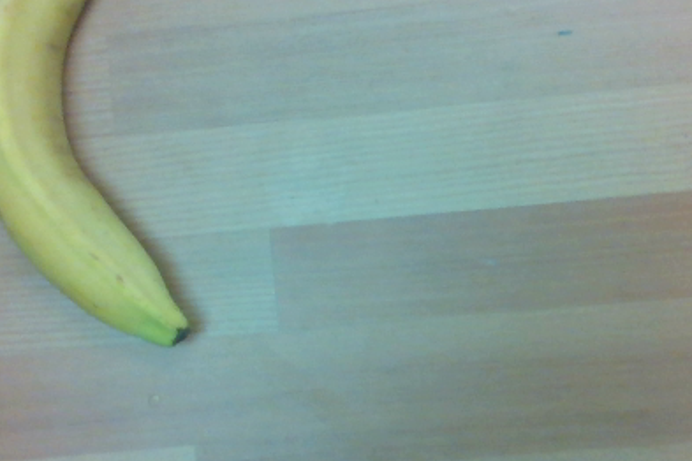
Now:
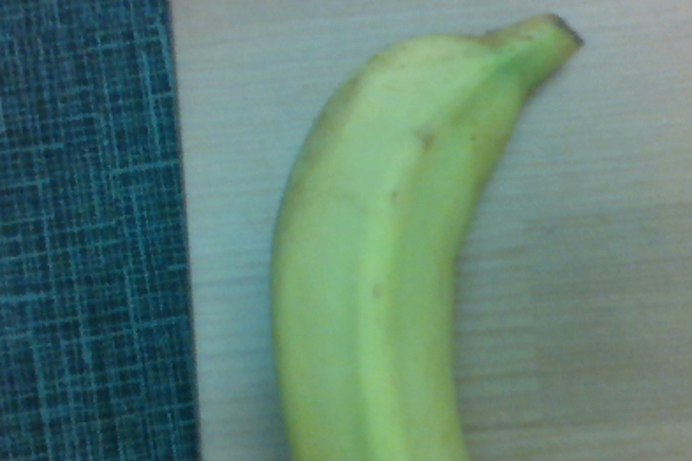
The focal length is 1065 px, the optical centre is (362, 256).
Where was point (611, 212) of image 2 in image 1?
[147, 31]
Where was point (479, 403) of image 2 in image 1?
[84, 124]
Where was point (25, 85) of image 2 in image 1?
out of view
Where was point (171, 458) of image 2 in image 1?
hidden
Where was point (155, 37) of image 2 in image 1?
out of view
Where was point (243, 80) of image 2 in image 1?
out of view
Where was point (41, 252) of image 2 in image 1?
out of view
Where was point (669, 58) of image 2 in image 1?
out of view
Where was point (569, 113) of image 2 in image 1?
out of view
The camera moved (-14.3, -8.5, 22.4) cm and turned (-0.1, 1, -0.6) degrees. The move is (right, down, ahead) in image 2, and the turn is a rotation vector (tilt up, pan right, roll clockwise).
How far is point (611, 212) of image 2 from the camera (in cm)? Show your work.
In image 1: (147, 31)
Lens distortion: small
Without the rotation = (147, 31) rotated by (0.1, -1, 0.6) degrees = (130, 26)
Disparity in x = 130 - 611 = -481 px
Pixels from centre = 130 - 362 = -232 px
Depth = (focal length * move right - pixels from centre * move ahead) / disparity = (1065 * (-14.3) - (-232) * 22.4) / (-481) = (-15229.5 - (-5196.8)) / (-481) = -10032.7 / (-481) = 20.9 cm
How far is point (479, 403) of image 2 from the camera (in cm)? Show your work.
In image 1: (84, 124)
Lens distortion: small
Without the rotation = (84, 124) rotated by (0.1, -1, 0.6) degrees = (65, 118)
Disparity in x = 65 - 479 = -414 px
Pixels from centre = 65 - 362 = -297 px
Depth = (focal length * move right - pixels from centre * move ahead) / disparity = (1065 * (-14.3) - (-297) * 22.4) / (-414) = (-15229.5 - (-6652.8)) / (-414) = -8576.7 / (-414) = 20.7 cm
